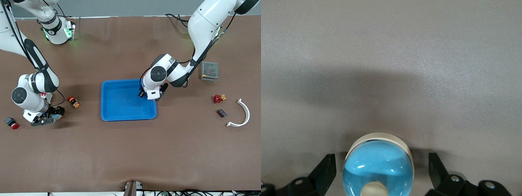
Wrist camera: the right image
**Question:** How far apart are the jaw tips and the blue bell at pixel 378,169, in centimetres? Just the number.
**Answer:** 4.6

